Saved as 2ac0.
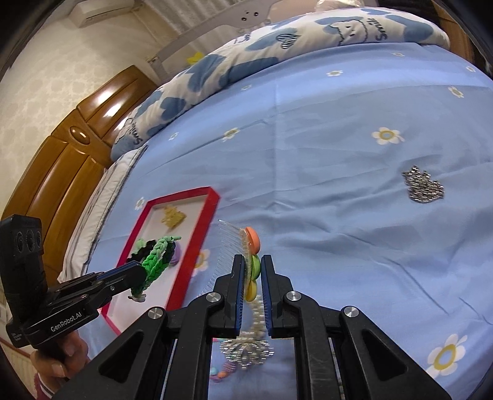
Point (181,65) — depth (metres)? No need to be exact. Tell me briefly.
It's about 1.20 m away.
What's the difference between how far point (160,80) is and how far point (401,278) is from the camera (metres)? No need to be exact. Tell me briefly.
It's 1.17 m farther away.
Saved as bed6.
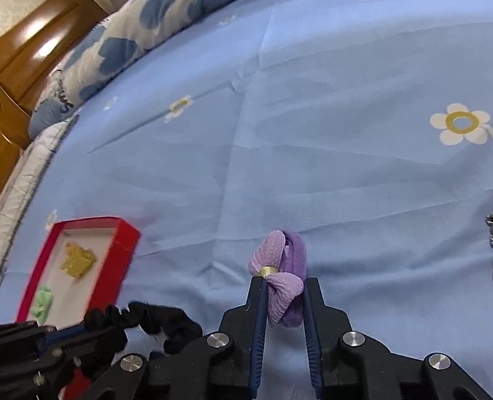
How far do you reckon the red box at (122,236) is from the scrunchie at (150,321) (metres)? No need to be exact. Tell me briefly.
Just about 0.11 m.
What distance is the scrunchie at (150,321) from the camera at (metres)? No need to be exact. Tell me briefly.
That's 0.16 m.
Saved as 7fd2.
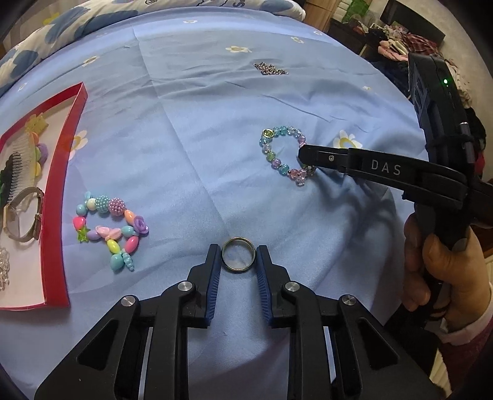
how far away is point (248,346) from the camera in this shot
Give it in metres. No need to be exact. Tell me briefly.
Roughly 0.09 m.
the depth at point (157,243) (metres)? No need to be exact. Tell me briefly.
0.12 m, roughly.
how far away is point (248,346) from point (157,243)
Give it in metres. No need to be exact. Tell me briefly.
That's roughly 0.09 m.
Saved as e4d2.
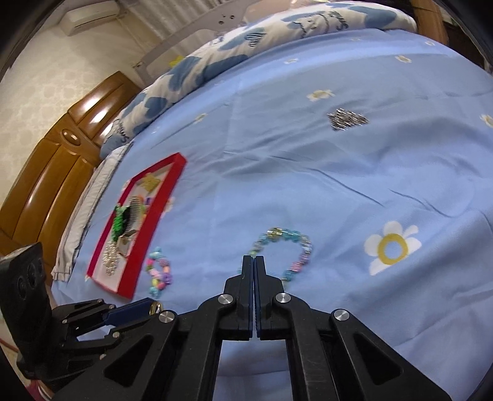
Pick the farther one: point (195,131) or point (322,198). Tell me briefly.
Point (195,131) is the farther one.
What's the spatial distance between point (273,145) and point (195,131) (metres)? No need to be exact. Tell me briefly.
Close to 0.27 m.
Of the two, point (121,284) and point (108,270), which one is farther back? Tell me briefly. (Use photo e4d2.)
Point (108,270), it's more distant.
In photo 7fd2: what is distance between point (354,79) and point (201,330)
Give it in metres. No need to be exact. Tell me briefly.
They're about 0.56 m apart.
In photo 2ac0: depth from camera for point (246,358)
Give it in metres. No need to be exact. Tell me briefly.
Close to 0.14 m.
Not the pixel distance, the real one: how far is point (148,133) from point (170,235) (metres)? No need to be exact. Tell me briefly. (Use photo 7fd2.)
Roughly 0.10 m.
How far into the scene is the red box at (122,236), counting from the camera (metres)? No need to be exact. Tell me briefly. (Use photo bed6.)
It's roughly 0.24 m from the lens.
